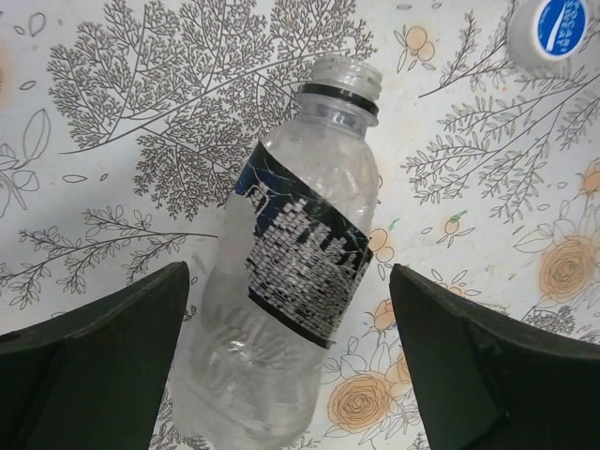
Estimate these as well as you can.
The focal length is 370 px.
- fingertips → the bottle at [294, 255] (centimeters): 3.2
